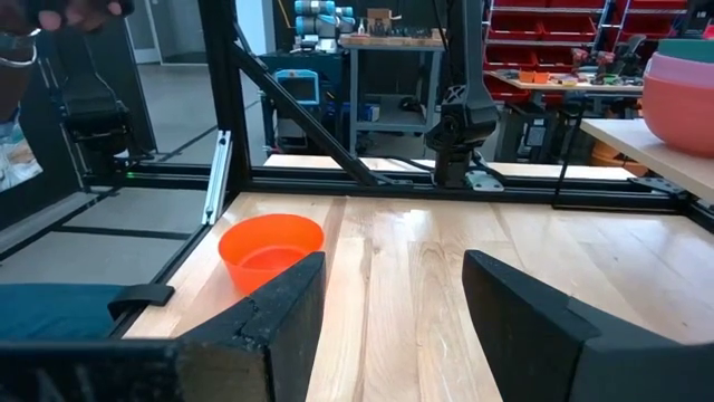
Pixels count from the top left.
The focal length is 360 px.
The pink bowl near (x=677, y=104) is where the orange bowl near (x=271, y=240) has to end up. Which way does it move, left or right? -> right
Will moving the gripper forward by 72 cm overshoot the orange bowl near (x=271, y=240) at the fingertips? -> yes
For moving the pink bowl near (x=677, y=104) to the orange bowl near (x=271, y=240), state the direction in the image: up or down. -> down
